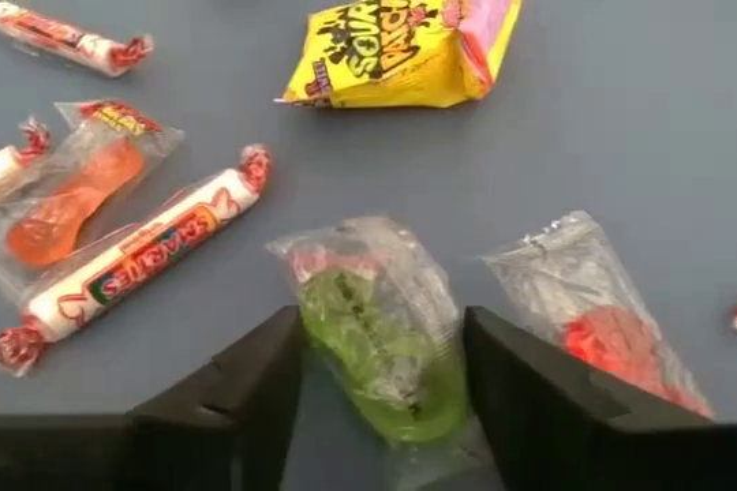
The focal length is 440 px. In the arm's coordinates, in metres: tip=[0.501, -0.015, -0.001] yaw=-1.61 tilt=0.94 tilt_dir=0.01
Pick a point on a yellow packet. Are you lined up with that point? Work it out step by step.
Yellow packet: pixel (404, 56)
Spot straight below the gripper: (388, 322)
Offset right in the picture ≈ 0.009 m
Offset up in the picture ≈ 0.079 m
Picture right, in the arm's axes = (cos(yaw), sin(yaw)) = (cos(-1.61), sin(-1.61)) = (-0.039, -0.999)
Picture up, in the arm's axes = (-sin(yaw), cos(yaw)) = (0.999, -0.039)
Move = offset right · picture right + offset up · picture up = 0.009 · (-0.039, -0.999) + 0.079 · (0.999, -0.039) = (0.079, -0.012) m
Target = tip + move = (0.501, -0.015) + (0.079, -0.012) = (0.580, -0.027) m
Length of the move = √(0.079² + (-0.012)²) = 0.080 m
Lined up (within 0.02 m)? 0.080 ≥ 0.02, so no
